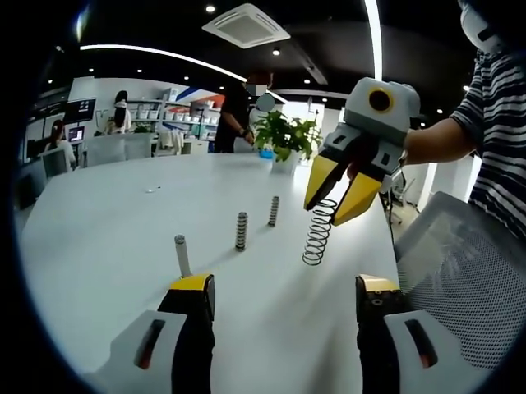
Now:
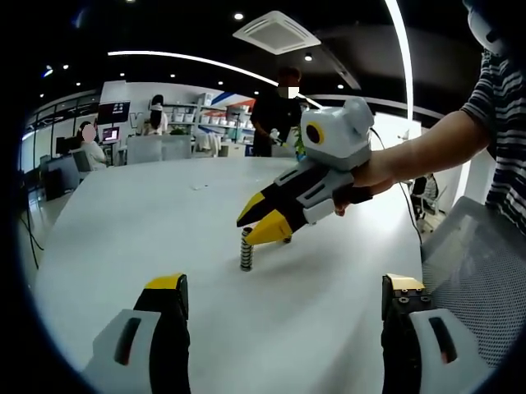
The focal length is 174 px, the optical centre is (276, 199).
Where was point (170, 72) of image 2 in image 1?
[137, 67]
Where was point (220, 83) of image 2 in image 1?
[186, 78]
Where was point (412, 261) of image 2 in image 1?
[385, 259]
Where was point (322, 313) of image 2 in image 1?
[285, 333]
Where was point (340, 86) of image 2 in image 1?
[307, 81]
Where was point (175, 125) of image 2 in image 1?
[139, 123]
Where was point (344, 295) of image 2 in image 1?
[311, 309]
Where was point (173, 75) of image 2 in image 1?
[140, 71]
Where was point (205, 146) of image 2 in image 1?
[167, 144]
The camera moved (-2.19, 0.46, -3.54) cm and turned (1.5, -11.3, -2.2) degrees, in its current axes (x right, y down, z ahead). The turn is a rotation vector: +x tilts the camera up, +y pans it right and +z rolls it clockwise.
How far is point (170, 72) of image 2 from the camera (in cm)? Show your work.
Same point in image 1: (137, 67)
Lens distortion: too large to triangulate
Depth ≈ 298.6 cm
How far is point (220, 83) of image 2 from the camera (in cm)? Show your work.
Same point in image 1: (186, 78)
Lens distortion: too large to triangulate
Depth ≈ 400.9 cm
